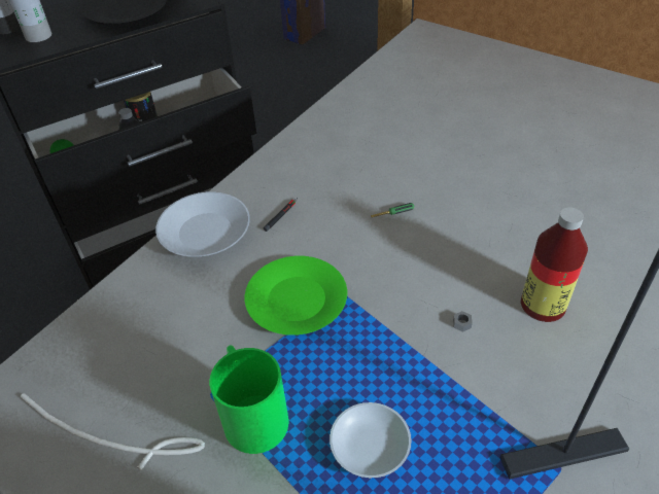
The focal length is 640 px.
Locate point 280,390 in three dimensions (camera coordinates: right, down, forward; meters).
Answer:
(-0.060, 0.176, 0.784)

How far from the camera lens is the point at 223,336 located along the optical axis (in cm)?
96.8

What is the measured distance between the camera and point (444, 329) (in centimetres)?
96.0

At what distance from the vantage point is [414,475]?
2.639ft

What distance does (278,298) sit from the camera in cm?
100.8

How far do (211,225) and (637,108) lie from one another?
91.0cm

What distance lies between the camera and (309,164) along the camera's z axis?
4.094 feet

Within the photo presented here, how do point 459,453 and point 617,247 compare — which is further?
point 617,247

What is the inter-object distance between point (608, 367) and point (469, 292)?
1.157 ft

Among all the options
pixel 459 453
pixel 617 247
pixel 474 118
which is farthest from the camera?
pixel 474 118

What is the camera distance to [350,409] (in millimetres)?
849

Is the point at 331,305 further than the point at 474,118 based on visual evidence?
No

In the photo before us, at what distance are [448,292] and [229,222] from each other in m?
0.403

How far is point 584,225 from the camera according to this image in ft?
3.614

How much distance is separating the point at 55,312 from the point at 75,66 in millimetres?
806

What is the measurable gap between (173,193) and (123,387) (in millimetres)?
918

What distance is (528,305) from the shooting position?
96.1 centimetres

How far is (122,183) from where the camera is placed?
1.594 m

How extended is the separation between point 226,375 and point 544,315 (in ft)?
1.558

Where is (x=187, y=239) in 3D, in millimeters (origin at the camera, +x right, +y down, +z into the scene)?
(-245, -13, 1110)

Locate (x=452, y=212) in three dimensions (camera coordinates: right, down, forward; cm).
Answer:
(21.8, -6.1, 113.7)

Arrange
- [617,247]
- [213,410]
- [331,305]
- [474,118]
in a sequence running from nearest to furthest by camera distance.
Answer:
[213,410], [331,305], [617,247], [474,118]

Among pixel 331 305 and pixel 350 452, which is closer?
pixel 350 452
